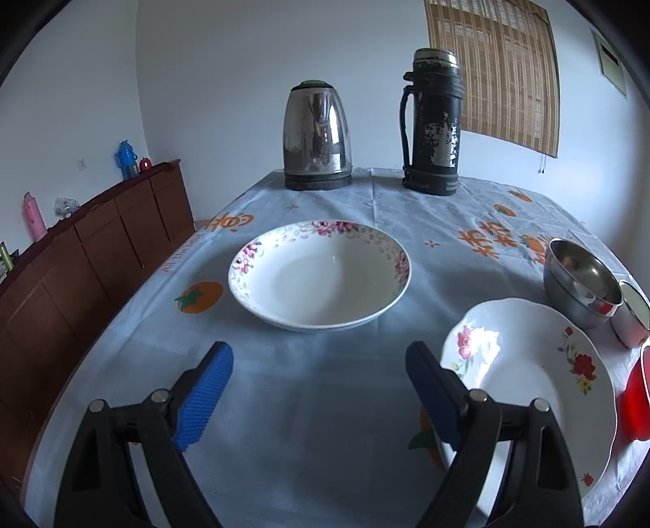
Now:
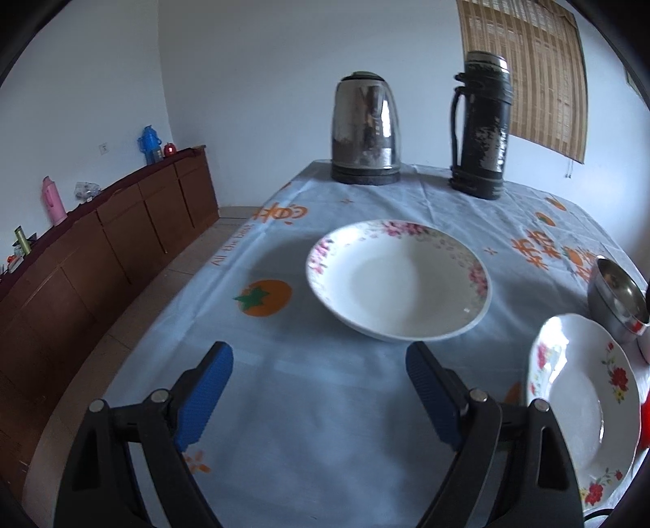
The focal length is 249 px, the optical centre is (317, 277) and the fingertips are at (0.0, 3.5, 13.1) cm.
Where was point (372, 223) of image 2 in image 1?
[303, 225]
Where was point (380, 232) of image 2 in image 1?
[310, 233]
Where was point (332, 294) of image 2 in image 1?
[252, 291]
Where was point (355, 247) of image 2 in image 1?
[284, 248]
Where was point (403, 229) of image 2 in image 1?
[333, 228]
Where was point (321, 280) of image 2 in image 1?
[244, 279]
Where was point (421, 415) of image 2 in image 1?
[324, 400]
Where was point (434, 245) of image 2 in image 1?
[363, 240]
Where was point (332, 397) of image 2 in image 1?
[240, 383]
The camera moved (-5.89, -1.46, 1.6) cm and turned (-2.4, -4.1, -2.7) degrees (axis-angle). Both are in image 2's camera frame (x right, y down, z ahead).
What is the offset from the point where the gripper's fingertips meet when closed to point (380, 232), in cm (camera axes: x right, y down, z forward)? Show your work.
Same point in image 1: (310, 233)
Lens distortion: small
With the camera's turn undone = (310, 233) rotated by (2.4, 4.1, 2.7) degrees = (330, 222)
Disparity in x = 330 - 380 = -50 px
Pixels from centre = 330 - 317 = 13 px
Depth = (focal length * move right - pixels from centre * move ahead) / disparity = (249 * (-5.89) - 13 * 1.6) / (-50) = (-1466.61 - 20.8) / (-50) = -1487.41 / (-50) = 29.7 cm
Right of the camera ≈ 7.7 cm
Down from the camera ≈ -5.5 cm
Offset = (right, down, depth) - fingertips = (7.7, -5.5, 29.7) - (0.0, 3.5, 13.1) = (7.7, -9.0, 16.6) cm
If I closed now, would that point be between the fingertips? no
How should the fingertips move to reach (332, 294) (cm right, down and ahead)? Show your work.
Same point in image 1: (252, 291)
Lens distortion: small
With the camera's turn undone = (252, 291) rotated by (2.4, 4.1, 2.7) degrees = (270, 278)
Disparity in x = 270 - 332 = -62 px
Pixels from centre = 270 - 317 = -47 px
Depth = (focal length * move right - pixels from centre * move ahead) / disparity = (249 * (-5.89) - (-47) * 1.6) / (-62) = (-1466.61 - (-75.2)) / (-62) = -1391.41 / (-62) = 22.4 cm
Right of the camera = (x - centre x) * depth / focal length = (332 - 317) * 22.4 / 249 = 1.3 cm
Down from the camera = (y - centre y) * depth / focal length = (294 - 277) * 22.4 / 249 = 1.5 cm
Offset = (right, down, depth) - fingertips = (1.3, 1.5, 22.4) - (0.0, 3.5, 13.1) = (1.3, -2.0, 9.3) cm
If I closed now, would that point be between the fingertips? no
